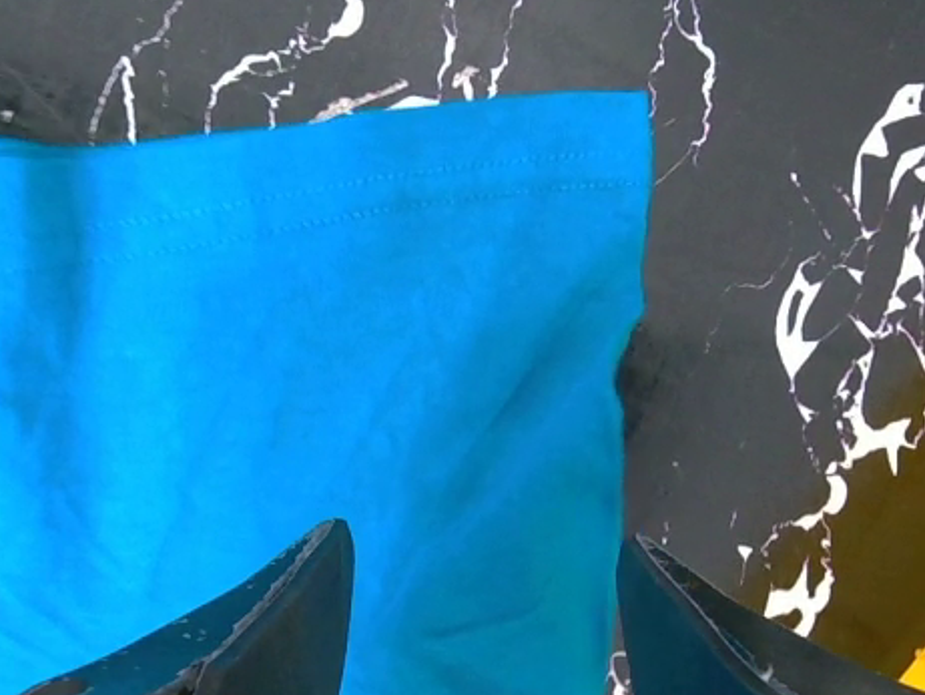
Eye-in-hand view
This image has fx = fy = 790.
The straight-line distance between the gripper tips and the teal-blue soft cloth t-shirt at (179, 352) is 7.9 cm.
